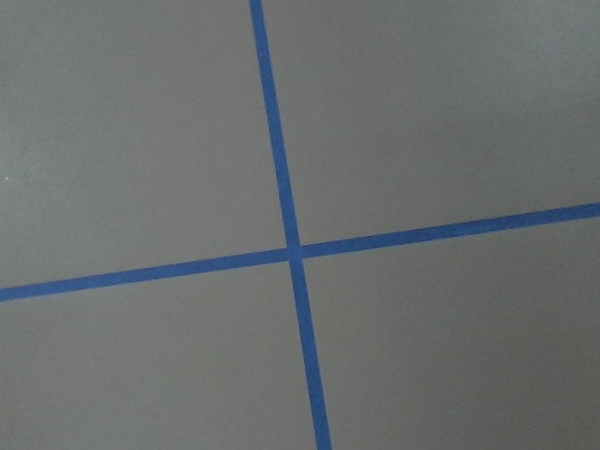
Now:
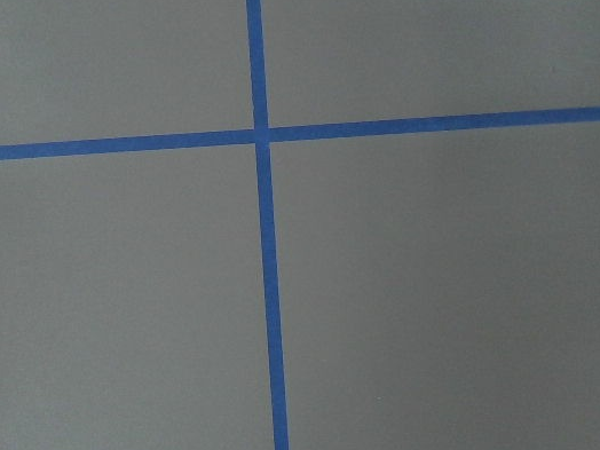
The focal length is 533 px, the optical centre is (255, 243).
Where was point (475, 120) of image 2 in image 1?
[500, 223]
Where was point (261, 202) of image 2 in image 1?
[299, 316]
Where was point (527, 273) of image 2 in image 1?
[579, 370]
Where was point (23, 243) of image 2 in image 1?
[73, 372]
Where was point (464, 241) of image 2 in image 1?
[508, 341]
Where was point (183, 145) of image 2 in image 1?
[221, 268]
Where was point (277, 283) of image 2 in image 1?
[322, 398]
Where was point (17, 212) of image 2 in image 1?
[68, 343]
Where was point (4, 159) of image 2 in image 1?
[56, 294]
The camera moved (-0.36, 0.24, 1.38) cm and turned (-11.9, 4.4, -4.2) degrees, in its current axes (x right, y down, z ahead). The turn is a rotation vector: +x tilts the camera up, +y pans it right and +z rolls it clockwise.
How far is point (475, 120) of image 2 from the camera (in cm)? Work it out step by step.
Same point in image 1: (500, 223)
Lens distortion: small
Corrected for the turn = (500, 223) rotated by (11.9, -4.4, 4.2) degrees = (462, 129)
Disparity in x = 462 - 475 = -13 px
Pixels from centre = 462 - 255 = 207 px
Depth = (focal length * move right - pixels from centre * move ahead) / disparity = (533 * (-0.36) - 207 * 1.38) / (-13) = (-191.88 - 285.66) / (-13) = -477.54 / (-13) = 36.7 cm
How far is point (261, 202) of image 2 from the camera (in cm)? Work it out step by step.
Same point in image 1: (299, 316)
Lens distortion: small
Corrected for the turn = (299, 316) rotated by (11.9, -4.4, 4.2) degrees = (256, 206)
Disparity in x = 256 - 261 = -5 px, too small to triangulate
Depth by eye ~ 37.0 cm
